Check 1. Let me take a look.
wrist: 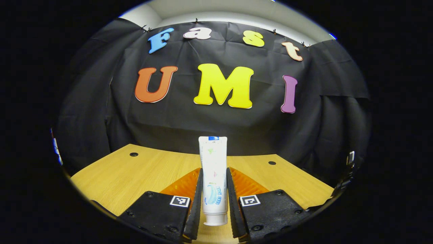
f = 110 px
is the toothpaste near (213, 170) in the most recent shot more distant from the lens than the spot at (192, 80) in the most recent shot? nope
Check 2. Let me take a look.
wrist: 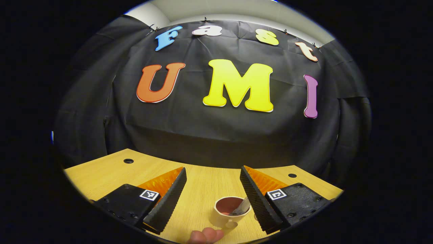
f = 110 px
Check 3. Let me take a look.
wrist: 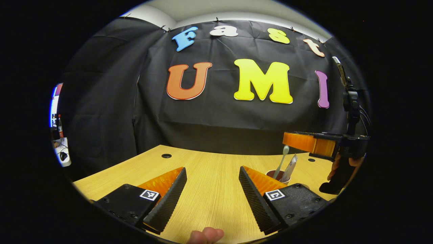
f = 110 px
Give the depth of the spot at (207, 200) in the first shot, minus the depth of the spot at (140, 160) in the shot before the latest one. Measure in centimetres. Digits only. -27.8
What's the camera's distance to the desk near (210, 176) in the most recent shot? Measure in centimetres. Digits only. 32.7
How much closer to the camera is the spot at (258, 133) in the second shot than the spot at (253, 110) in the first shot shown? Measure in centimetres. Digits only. 13.0
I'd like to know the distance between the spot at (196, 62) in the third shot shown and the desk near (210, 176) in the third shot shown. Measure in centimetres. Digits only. 69.3
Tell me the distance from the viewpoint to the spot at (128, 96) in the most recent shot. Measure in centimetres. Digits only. 47.8
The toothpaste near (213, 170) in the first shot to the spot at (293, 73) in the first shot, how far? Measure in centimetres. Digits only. 90.9
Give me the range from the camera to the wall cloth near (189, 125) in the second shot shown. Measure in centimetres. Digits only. 47.7
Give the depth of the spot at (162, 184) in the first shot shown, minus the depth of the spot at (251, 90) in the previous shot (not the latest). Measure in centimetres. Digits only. -17.9
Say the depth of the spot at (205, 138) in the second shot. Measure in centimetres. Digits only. 47.3
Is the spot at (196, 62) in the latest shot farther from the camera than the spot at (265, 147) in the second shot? yep
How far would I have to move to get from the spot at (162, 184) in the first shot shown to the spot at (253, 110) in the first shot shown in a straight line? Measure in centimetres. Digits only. 60.5
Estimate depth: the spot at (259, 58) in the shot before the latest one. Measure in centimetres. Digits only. 47.0
